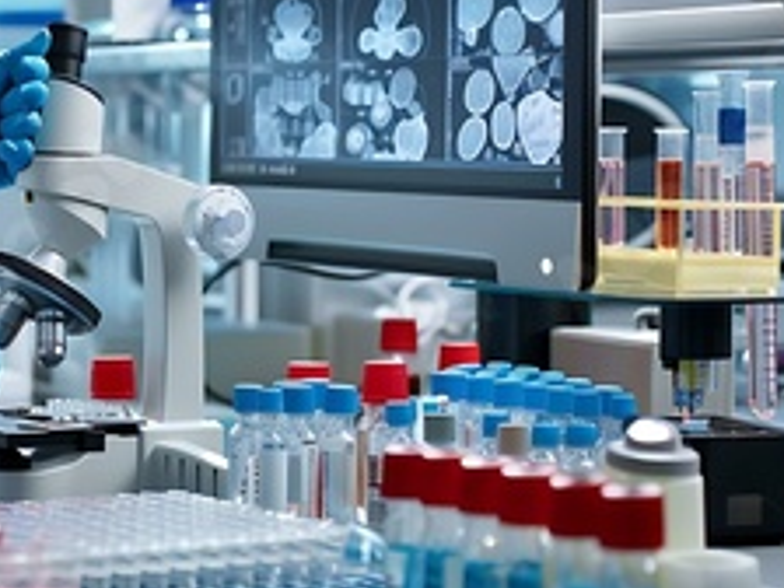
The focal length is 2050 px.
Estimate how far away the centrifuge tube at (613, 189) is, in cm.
187.7
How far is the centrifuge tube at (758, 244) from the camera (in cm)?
182.9
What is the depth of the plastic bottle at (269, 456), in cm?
171.5
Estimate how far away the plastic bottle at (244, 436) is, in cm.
172.5
